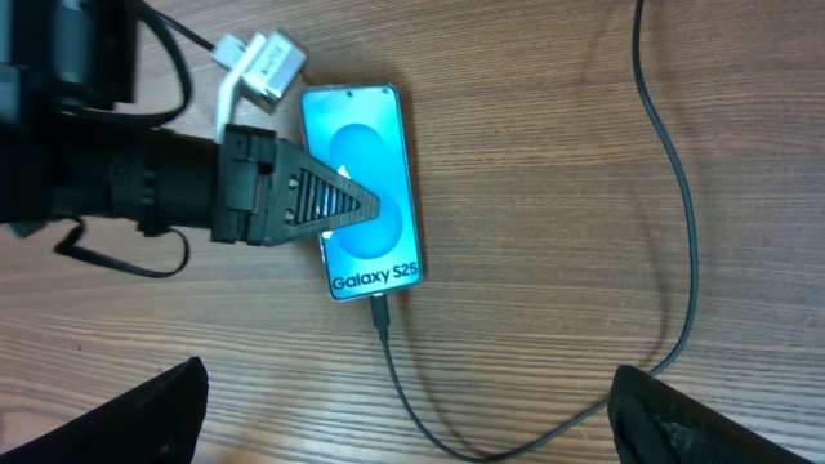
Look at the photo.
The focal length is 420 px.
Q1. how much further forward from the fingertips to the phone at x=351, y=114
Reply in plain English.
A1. About 227 mm, forward only.

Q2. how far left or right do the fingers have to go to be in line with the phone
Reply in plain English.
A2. For the phone: 41 mm left.

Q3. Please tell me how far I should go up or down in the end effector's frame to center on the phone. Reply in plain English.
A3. Go 24 mm up.

